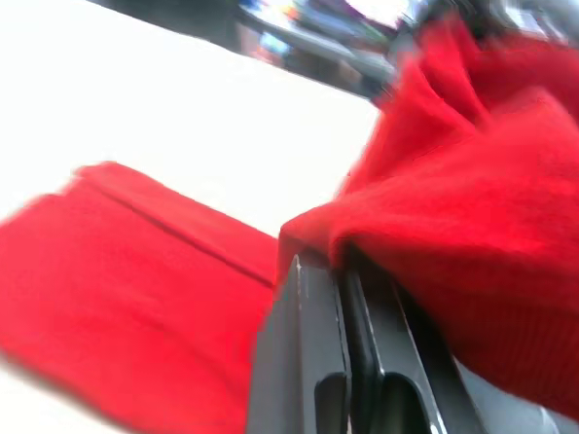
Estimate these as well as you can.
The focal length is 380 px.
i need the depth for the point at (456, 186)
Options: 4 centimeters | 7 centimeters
7 centimeters
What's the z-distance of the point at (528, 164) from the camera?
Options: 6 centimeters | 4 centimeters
6 centimeters
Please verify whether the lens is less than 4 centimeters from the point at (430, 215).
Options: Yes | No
No
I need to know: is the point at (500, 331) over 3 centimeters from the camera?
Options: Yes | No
Yes
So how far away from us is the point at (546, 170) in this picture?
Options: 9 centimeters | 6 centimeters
6 centimeters
